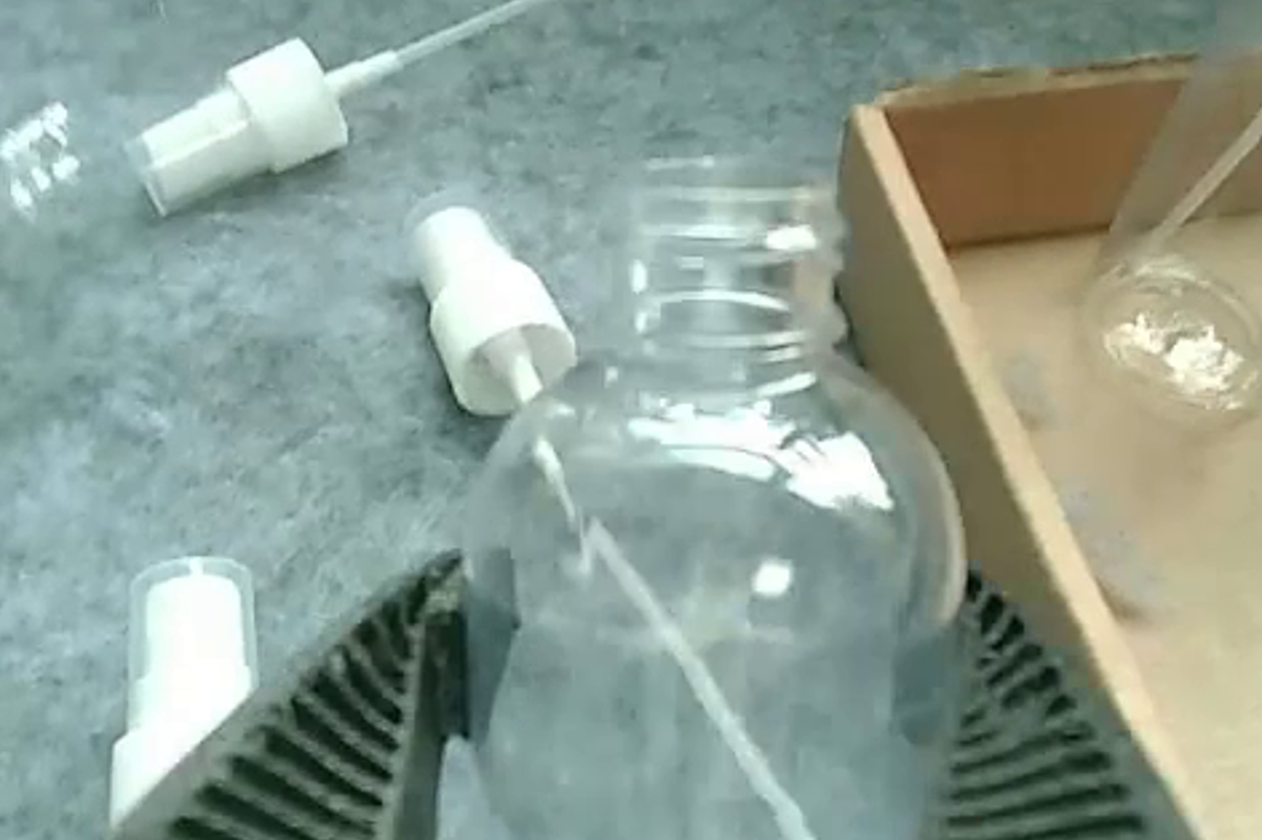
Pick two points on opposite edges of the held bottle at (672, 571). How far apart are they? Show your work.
True size ≈ 4.8 cm
Endpoints: (463, 571), (963, 571)
Apparent size = 963 − 463 = 500 px
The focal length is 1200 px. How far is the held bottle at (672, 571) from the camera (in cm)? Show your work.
Depth = focal length × true size ÷ apparent size = 1200 × 4.8 ÷ 500 = 11.5 cm
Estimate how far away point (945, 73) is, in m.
0.288
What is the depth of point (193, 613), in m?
0.179
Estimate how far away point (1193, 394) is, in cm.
23.1
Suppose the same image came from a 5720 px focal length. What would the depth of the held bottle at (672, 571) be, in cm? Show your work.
Depth = focal length × true size ÷ apparent size = 5720 × 4.8 ÷ 500 = 54.9 cm
